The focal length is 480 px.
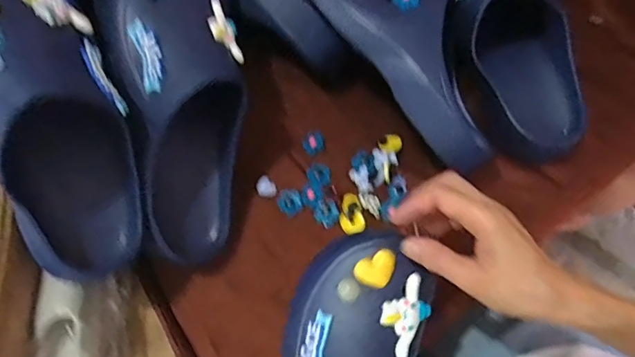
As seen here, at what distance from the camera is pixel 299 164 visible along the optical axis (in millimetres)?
531

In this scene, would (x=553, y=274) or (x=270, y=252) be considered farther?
(x=270, y=252)

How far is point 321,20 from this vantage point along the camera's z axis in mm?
483

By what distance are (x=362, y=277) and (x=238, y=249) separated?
6.57 inches

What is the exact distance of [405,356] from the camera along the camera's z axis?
36.7cm

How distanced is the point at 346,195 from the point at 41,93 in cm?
28.9

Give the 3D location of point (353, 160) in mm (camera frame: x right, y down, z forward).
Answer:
(40, -20, 522)

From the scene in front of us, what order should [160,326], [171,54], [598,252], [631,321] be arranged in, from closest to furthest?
[631,321]
[171,54]
[160,326]
[598,252]

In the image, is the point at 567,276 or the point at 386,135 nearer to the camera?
the point at 567,276

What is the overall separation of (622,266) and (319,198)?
0.93 metres

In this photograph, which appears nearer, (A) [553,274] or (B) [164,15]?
(A) [553,274]

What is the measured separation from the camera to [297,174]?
0.53 metres

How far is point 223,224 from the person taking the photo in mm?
466

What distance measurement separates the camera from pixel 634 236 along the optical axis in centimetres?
112.3

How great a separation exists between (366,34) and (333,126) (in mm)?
122

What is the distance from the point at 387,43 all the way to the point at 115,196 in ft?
0.94

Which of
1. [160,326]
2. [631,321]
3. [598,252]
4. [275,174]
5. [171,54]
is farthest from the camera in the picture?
[598,252]

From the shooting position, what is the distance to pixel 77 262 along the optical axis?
41.5cm

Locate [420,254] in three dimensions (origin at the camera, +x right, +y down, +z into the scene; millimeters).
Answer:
(77, 57, 356)

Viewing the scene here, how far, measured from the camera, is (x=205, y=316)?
474mm

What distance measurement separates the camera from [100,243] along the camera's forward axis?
1.370 ft

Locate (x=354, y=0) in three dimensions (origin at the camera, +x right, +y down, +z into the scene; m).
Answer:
(0.037, -0.178, 0.475)

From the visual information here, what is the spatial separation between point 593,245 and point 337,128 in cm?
88.3
